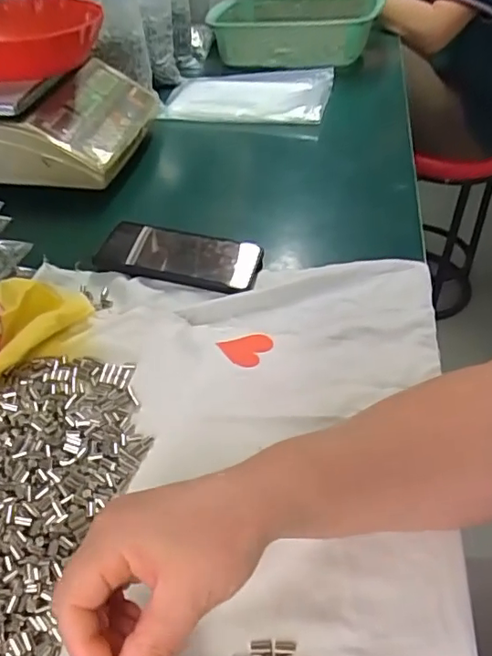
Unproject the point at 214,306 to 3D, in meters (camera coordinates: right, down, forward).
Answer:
(-0.030, -0.019, 0.509)

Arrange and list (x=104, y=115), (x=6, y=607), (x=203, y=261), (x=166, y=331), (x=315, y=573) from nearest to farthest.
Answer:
(x=6, y=607)
(x=315, y=573)
(x=166, y=331)
(x=203, y=261)
(x=104, y=115)

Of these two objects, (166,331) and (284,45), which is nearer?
(166,331)

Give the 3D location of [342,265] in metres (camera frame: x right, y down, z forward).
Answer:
(0.094, -0.059, 0.565)

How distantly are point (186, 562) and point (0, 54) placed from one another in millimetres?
680

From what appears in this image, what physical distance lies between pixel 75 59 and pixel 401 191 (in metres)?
0.451

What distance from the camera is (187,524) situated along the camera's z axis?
0.233 metres

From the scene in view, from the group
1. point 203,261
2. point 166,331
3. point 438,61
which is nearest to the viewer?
point 166,331

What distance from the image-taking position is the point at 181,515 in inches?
9.22

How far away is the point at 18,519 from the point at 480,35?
127.6cm

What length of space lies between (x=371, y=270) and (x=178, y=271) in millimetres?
191

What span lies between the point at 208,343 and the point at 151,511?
0.254 metres

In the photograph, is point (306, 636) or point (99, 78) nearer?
point (306, 636)

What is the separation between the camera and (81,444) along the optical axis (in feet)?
1.229

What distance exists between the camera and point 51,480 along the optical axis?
13.55 inches

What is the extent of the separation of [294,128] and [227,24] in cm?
30.2

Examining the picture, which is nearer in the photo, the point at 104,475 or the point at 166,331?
the point at 104,475

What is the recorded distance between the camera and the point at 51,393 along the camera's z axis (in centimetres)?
42.0

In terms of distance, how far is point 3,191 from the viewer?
27.55 inches

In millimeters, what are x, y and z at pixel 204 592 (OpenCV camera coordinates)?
(-17, 114, 224)

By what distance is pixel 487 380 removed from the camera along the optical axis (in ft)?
1.153

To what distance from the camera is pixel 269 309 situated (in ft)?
1.690

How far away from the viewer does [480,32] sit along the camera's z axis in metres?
1.205
